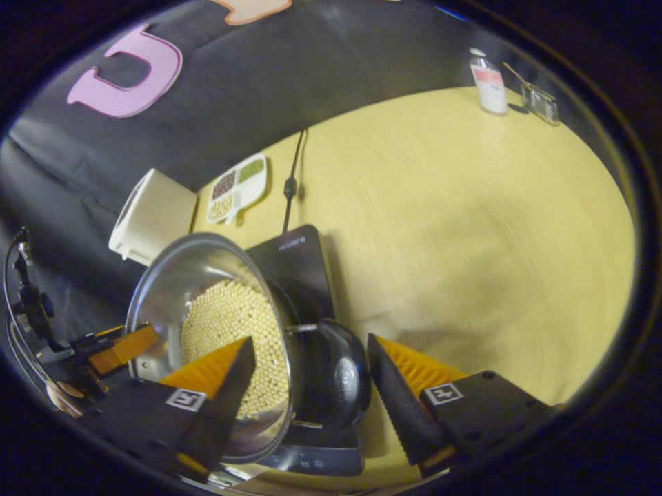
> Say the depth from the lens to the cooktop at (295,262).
0.244 meters
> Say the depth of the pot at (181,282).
0.228 meters
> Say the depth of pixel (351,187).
0.336 meters
